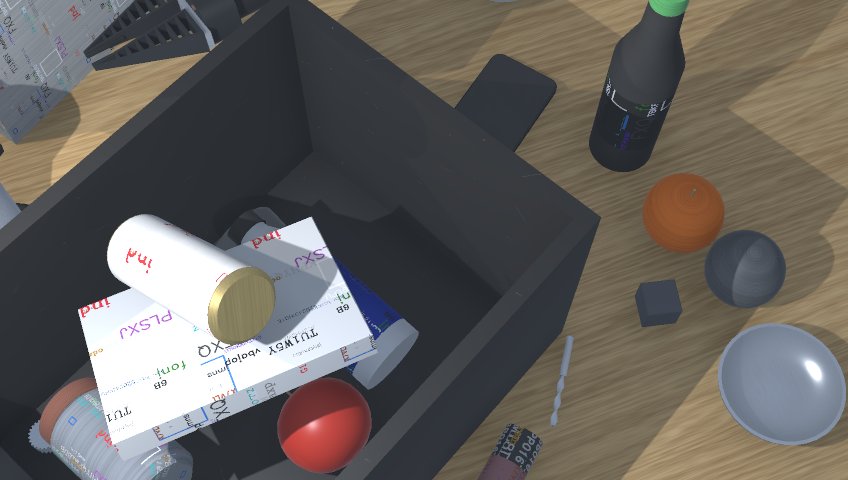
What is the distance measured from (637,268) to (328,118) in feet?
1.000

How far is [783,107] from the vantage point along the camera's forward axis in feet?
3.387

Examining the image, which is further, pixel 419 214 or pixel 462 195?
pixel 419 214

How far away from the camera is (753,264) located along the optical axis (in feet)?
2.910

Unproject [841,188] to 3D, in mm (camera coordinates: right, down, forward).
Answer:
(388, -48, 994)

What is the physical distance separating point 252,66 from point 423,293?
253 mm

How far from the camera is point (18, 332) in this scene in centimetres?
79.8

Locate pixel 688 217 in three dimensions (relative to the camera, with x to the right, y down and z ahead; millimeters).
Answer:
(225, -19, 911)

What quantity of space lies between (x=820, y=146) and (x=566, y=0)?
28.8 cm

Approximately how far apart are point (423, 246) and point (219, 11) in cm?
27.1

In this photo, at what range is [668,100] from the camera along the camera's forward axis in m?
0.904

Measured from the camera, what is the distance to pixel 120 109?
1026 mm

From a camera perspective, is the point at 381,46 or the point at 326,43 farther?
the point at 381,46

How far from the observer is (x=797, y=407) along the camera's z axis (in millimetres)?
898

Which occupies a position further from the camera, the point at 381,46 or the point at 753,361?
the point at 381,46

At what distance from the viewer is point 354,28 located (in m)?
1.070

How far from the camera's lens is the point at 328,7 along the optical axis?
1.081m
